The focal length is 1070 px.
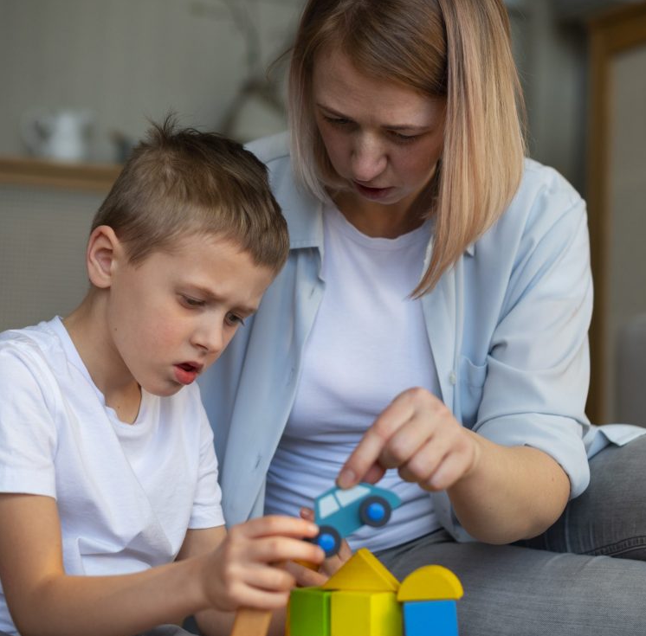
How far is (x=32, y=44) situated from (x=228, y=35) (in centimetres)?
67

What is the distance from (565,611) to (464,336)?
1.40 feet

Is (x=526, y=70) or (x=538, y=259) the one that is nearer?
(x=538, y=259)

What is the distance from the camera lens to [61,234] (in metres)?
3.20

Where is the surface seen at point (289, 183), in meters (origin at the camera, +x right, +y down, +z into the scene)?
(-0.05, -0.19, 1.50)

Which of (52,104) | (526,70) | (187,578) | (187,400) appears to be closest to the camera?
(187,578)

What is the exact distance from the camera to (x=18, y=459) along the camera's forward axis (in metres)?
1.00

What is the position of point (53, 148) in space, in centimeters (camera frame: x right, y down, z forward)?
(-82, -52, 328)

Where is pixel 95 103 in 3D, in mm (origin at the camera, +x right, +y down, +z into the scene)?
(-741, -700, 3498)

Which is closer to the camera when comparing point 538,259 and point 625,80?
point 538,259

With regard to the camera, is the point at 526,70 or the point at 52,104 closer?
the point at 52,104

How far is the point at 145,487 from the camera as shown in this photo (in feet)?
3.76

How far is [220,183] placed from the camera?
117 centimetres

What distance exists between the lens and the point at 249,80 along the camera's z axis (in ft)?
11.9

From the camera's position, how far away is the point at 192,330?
3.59ft

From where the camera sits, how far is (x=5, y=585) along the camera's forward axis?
990mm

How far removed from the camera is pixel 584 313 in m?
1.46

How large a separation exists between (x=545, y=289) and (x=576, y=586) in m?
0.41

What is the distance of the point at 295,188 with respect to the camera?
58.8 inches

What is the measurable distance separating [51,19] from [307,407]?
2.42m

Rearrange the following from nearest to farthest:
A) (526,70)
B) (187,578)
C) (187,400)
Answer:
(187,578) → (187,400) → (526,70)

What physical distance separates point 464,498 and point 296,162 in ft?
1.77

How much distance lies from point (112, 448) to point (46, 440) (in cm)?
9
